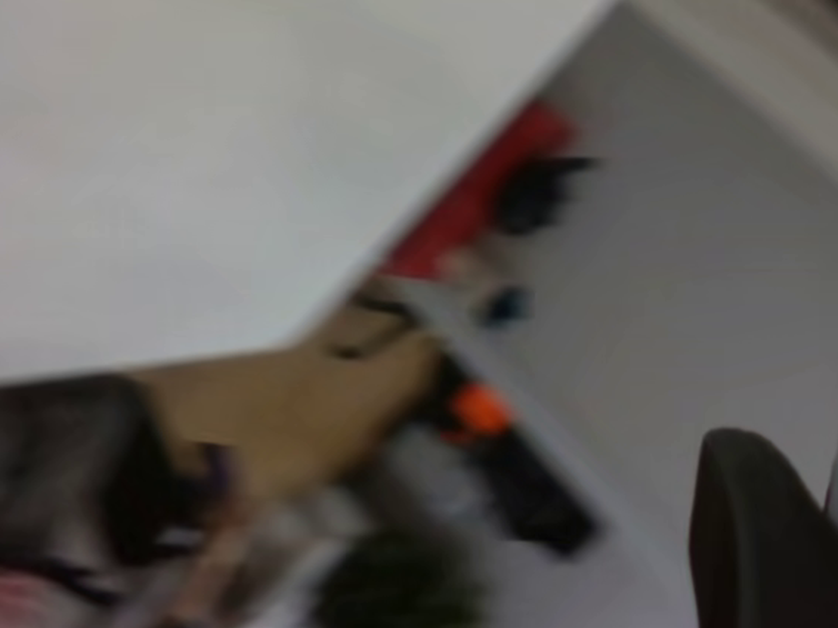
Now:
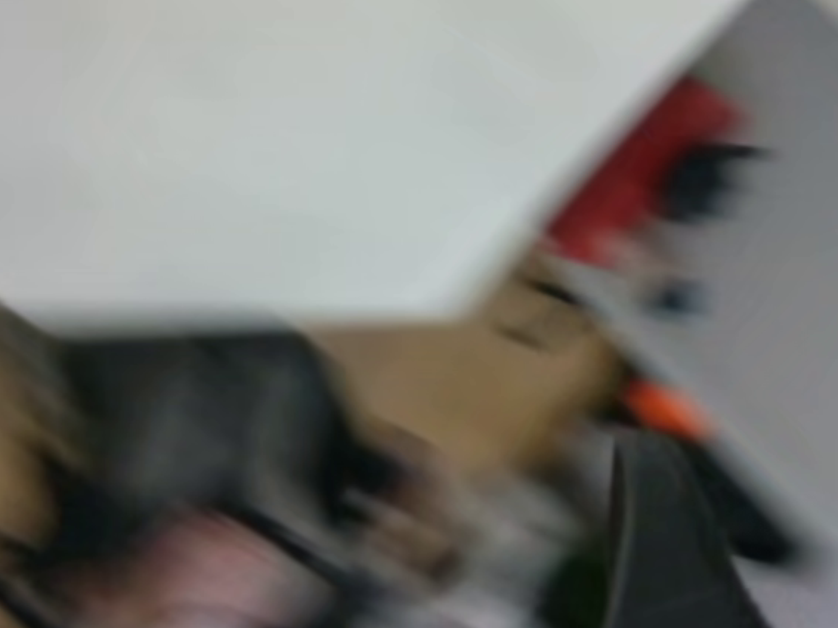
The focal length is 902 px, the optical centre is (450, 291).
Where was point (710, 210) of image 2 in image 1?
[544, 221]
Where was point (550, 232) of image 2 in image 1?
[394, 256]
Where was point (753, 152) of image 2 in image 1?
[588, 164]
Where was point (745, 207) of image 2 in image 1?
[582, 219]
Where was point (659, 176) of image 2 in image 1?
[499, 194]
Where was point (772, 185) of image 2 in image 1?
[605, 196]
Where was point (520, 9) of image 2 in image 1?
[374, 44]
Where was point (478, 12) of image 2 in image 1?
[332, 49]
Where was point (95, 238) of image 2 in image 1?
out of view
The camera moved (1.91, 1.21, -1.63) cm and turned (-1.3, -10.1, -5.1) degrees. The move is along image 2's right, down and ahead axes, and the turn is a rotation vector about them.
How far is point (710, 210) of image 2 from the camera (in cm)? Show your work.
Match in image 1: (544, 221)
Lens distortion: small
Corrected for the turn = (544, 221) rotated by (1.3, 10.1, 5.1) degrees = (717, 214)
Shift in x = 717 − 710 = 7 px, too small to triangulate
Estimated depth ≈ 149.5 cm
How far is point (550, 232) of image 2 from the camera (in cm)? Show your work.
Match in image 1: (394, 256)
Lens distortion: small
Corrected for the turn = (394, 256) rotated by (1.3, 10.1, 5.1) degrees = (558, 237)
Shift in x = 558 − 550 = 8 px, too small to triangulate
Estimated depth ≈ 161.8 cm
